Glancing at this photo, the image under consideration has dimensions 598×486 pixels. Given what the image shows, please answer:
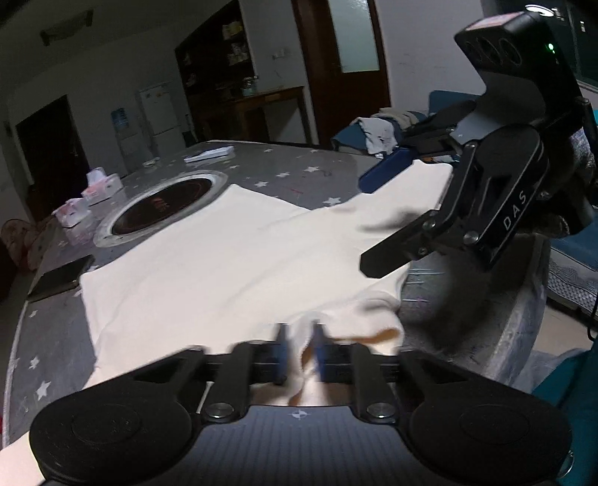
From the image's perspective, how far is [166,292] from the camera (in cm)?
25.4

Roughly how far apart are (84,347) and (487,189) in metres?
0.353

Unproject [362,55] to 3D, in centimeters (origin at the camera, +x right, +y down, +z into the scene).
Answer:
(54.5, -182.3, 190.6)

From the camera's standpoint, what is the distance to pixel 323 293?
0.699 ft

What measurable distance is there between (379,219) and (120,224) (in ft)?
1.653

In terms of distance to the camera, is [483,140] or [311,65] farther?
[311,65]

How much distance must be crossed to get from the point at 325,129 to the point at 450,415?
9.130 ft

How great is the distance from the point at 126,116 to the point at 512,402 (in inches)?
205.80

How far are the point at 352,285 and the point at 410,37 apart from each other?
6.679 ft

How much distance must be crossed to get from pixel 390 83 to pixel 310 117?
1.004 meters

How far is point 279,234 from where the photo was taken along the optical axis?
0.964 feet

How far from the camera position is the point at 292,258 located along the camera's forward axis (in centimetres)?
25.6

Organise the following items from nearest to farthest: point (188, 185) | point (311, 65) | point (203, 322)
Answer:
point (203, 322) → point (188, 185) → point (311, 65)

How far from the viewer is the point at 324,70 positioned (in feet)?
7.156

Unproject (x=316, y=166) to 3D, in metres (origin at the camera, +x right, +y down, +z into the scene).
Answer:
(0.028, -0.176, 0.486)

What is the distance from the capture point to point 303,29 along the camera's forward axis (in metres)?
1.864

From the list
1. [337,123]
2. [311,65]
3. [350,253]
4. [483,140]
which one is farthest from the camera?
[337,123]

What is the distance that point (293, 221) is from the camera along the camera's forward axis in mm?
308

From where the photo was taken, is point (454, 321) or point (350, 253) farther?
point (350, 253)

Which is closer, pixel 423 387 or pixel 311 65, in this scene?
pixel 423 387

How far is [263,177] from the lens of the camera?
1.615 ft

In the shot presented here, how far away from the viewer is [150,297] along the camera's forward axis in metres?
0.251

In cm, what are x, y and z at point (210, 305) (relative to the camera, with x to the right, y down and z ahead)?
(-7.7, 3.6, 22.7)
